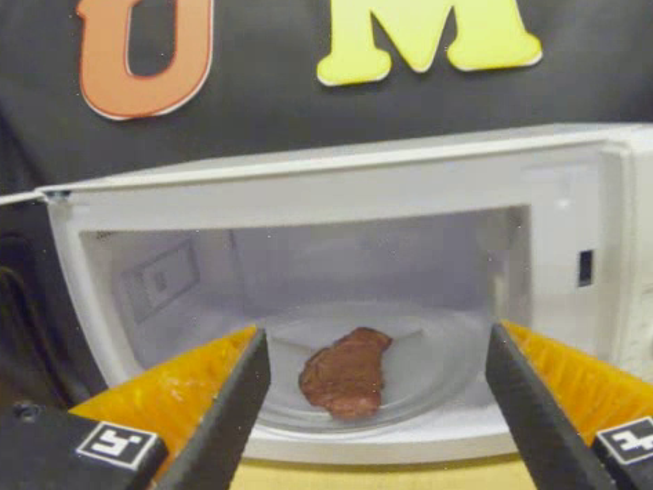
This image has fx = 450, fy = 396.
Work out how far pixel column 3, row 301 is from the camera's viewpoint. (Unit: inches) The distance between the lens and pixel column 3, row 301 is 8.2 inches.
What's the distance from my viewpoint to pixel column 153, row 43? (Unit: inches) The estimated depth of pixel column 153, row 43 from the camera is 24.8 inches.
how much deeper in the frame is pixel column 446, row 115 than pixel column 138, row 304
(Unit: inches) With pixel column 138, row 304 set to zero depth, pixel column 446, row 115 sits at 10.0 inches.
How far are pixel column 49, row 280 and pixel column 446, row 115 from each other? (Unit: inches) Taking depth into account, pixel column 49, row 280 and pixel column 446, row 115 are 22.0 inches apart.
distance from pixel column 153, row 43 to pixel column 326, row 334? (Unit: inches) A string stretched from pixel column 153, row 43 to pixel column 326, row 334 would measure 23.1 inches.
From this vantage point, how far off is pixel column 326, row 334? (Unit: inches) From where the picture was taken, pixel column 326, row 334 is about 17.1 inches away.
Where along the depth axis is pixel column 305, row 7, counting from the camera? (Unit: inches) Seen from the camera, pixel column 305, row 7 lies at a depth of 23.3 inches.
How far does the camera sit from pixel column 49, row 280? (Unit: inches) Pixel column 49, row 280 sits 9.4 inches from the camera.
